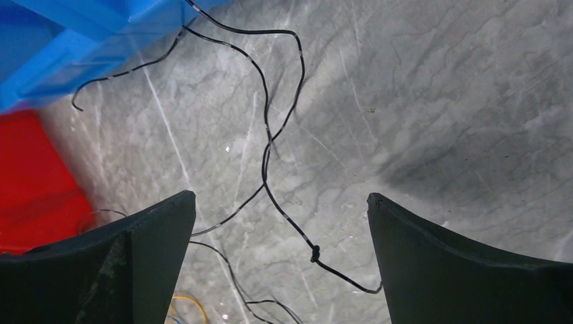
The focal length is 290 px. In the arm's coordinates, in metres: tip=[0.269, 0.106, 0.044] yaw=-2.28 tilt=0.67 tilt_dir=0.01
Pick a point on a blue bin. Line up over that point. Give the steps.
Blue bin: pixel (66, 46)
Where the gripper would land: (309, 172)
Gap right in the picture ≈ -0.112 m
Gap up in the picture ≈ 0.072 m
Picture right, in the arm's axes = (cos(yaw), sin(yaw)) = (cos(-2.28), sin(-2.28)) = (-0.651, -0.759)
Picture up, in the arm's axes = (-sin(yaw), cos(yaw)) = (0.759, -0.651)
Move = gap right × picture right + gap up × picture up = -0.112 × (-0.651, -0.759) + 0.072 × (0.759, -0.651) = (0.128, 0.038) m
New position = tip + move = (0.269, 0.106) + (0.128, 0.038) = (0.397, 0.144) m
Distance to move = √(0.128² + 0.038²) = 0.134 m
Lined up before moving (within 0.02 m)? 0.134 ≥ 0.02, so no
